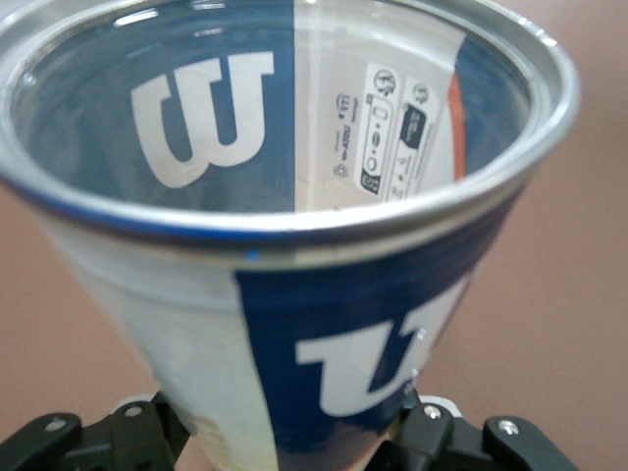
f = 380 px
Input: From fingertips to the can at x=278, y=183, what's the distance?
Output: ~0.088 m
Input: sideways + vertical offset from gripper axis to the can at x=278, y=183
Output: left: 0.007 m, up: 0.086 m
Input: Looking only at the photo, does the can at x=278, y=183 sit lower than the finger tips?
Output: no
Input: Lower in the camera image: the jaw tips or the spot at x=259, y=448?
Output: the spot at x=259, y=448
